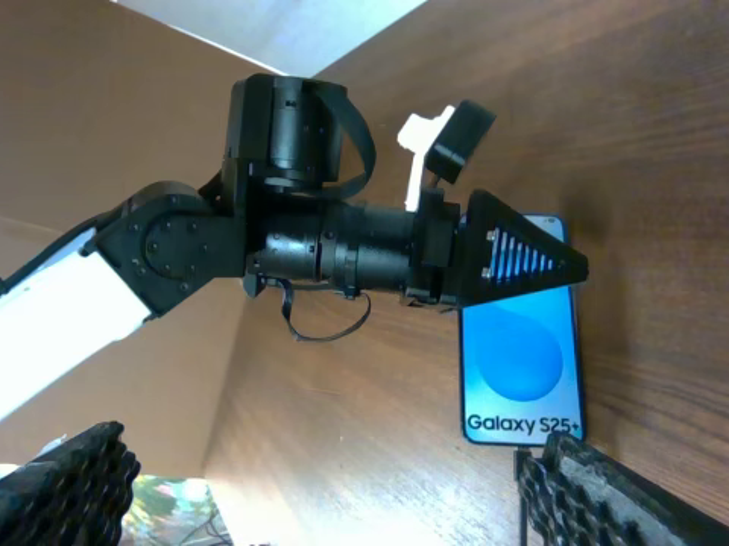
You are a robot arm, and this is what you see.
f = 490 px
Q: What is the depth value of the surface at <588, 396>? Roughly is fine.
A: 32 centimeters
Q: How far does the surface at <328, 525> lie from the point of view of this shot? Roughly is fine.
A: 53 centimeters
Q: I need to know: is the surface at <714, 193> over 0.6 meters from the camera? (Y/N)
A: N
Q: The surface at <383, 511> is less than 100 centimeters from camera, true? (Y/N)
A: Y
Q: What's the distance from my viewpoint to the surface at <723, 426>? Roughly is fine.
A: 26 centimeters
